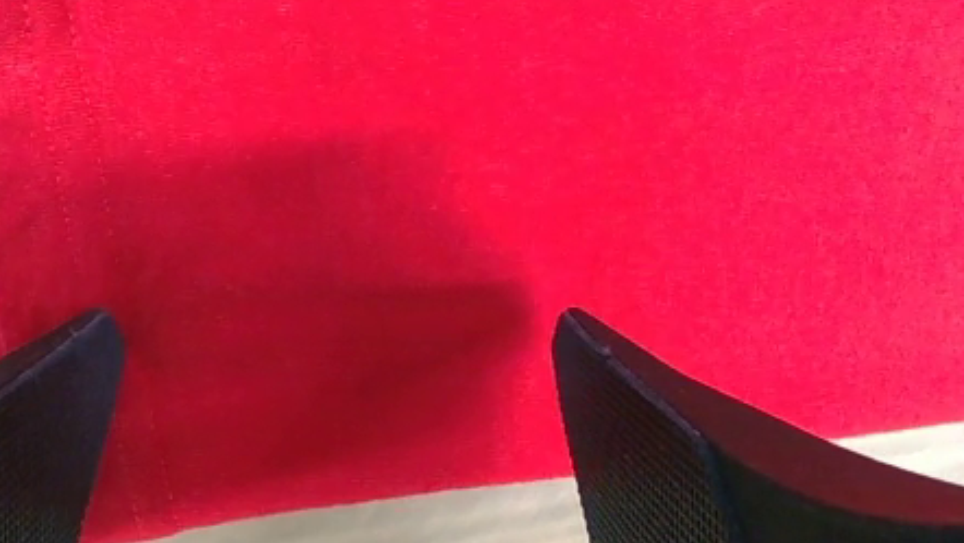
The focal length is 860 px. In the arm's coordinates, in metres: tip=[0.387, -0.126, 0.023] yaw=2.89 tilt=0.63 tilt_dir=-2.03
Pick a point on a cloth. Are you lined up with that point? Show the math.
Cloth: at (376, 27)
Spot straight below the gripper: (325, 316)
Offset right in the picture: about 0.010 m
Offset up in the picture: about 0.051 m
Picture right, in the arm's axes = (cos(yaw), sin(yaw)) = (cos(2.89), sin(2.89)) = (-0.969, 0.249)
Picture up, in the arm's axes = (-sin(yaw), cos(yaw)) = (-0.249, -0.969)
Move = offset right * picture right + offset up * picture up = 0.010 * (-0.969, 0.249) + 0.051 * (-0.249, -0.969) = (-0.022, -0.047) m
New position = tip + move = (0.387, -0.126) + (-0.022, -0.047) = (0.365, -0.173) m
Distance to move = sqrt((-0.022)^2 + (-0.047)^2) = 0.052 m
Lined up (within 0.02 m)? 0.052 >= 0.02, so no
